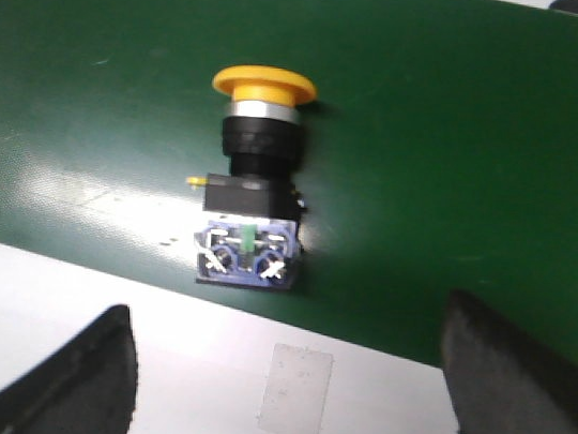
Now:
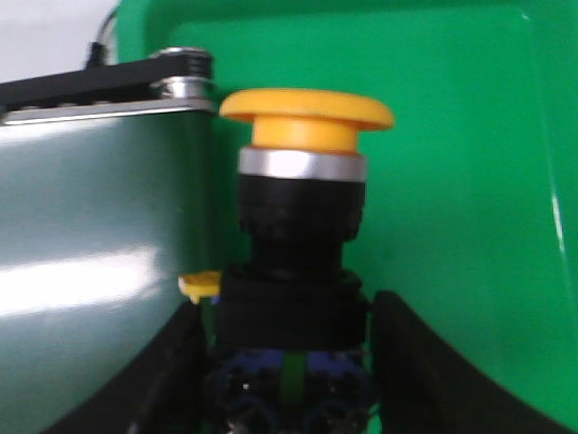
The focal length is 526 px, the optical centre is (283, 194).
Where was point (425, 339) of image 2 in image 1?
on the gripper
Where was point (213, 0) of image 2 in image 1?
out of view
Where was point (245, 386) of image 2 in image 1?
moved
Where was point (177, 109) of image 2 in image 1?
out of view
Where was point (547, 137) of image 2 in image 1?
out of view
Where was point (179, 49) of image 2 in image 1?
out of view
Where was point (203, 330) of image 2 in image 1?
on the gripper
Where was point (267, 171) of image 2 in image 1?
moved
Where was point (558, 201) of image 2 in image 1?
out of view
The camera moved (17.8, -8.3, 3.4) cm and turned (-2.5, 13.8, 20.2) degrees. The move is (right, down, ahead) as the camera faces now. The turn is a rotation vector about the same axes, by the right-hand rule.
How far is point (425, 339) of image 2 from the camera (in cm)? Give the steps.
Same point in image 1: it moves with the camera, so can't triangulate
Depth ≈ 9.1 cm
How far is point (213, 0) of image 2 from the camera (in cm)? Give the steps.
Same point in image 1: out of view, so can't triangulate
Depth ≈ 28.1 cm
